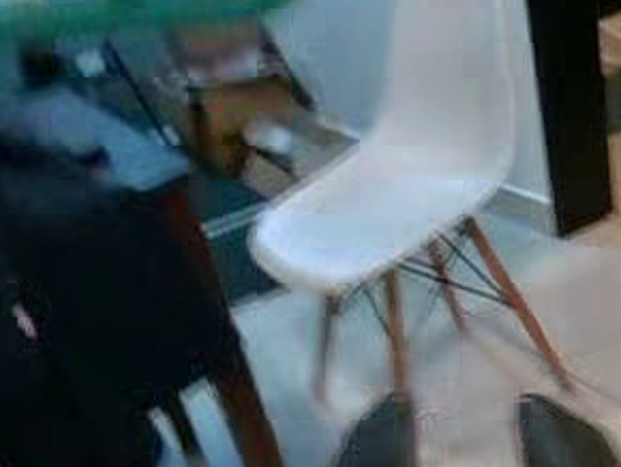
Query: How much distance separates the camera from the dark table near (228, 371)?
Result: I'd estimate 92.4 cm.
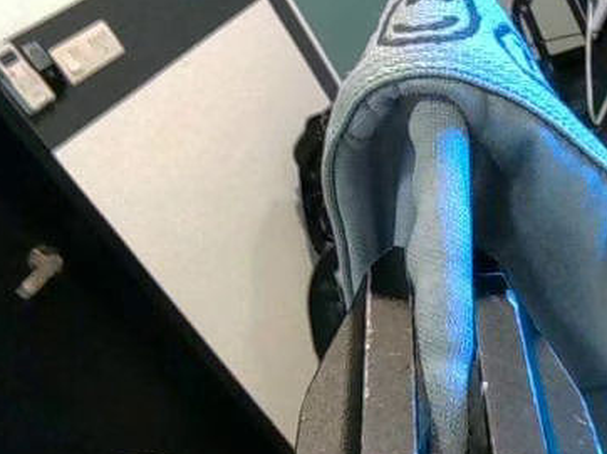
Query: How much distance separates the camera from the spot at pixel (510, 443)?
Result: I'd estimate 6.7 cm.
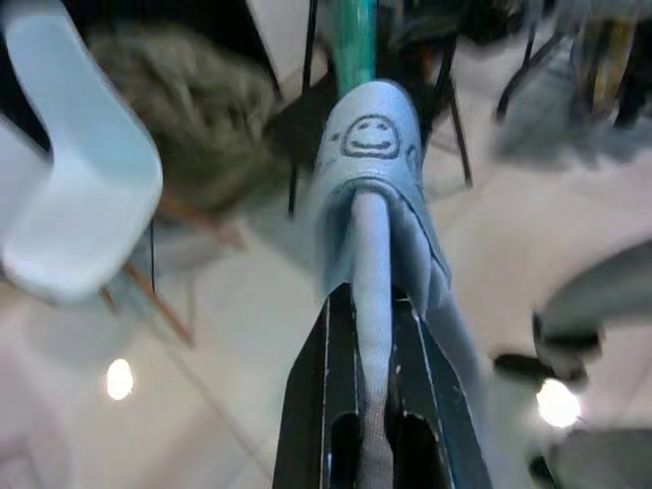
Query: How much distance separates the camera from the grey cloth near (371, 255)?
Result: I'd estimate 8.6 cm.
